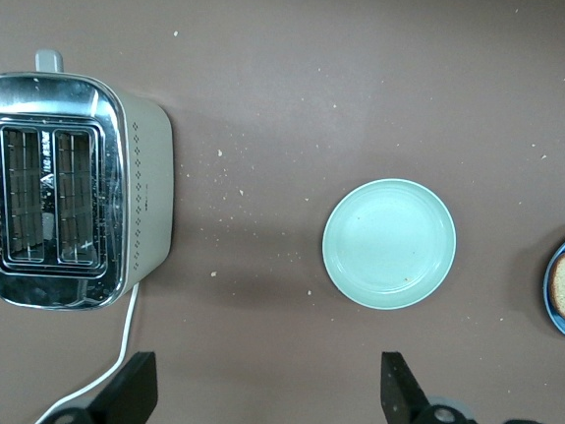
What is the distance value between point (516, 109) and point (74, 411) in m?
0.63

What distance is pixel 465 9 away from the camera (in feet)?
1.75

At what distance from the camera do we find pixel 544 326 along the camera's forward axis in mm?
595

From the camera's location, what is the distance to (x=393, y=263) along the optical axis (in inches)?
22.84

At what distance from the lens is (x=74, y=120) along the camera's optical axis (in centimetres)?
38.4

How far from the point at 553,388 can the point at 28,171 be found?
825 mm

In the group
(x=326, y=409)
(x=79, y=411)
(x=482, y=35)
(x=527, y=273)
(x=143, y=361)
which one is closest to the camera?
(x=79, y=411)

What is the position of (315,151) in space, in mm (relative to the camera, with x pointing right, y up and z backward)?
(50, 90, -565)

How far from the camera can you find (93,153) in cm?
38.8

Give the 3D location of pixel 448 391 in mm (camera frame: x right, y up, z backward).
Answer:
(274, -296, -613)

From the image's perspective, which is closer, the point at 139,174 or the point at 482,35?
the point at 139,174

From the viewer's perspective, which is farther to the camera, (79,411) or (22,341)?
(22,341)

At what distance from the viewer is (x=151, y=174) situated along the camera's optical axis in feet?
1.54

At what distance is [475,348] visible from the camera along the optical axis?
60.2cm

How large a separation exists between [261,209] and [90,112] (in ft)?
0.89

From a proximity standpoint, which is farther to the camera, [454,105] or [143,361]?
[454,105]

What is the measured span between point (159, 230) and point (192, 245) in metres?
0.08

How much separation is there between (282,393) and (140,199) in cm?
39.7

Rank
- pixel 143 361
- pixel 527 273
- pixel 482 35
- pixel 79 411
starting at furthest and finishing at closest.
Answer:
1. pixel 527 273
2. pixel 482 35
3. pixel 143 361
4. pixel 79 411

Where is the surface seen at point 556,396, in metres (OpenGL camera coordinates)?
(0.455, -0.307, -0.611)

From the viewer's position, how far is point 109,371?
0.61 metres

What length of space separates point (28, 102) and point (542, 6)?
0.67 metres

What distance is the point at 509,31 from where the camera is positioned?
535 millimetres
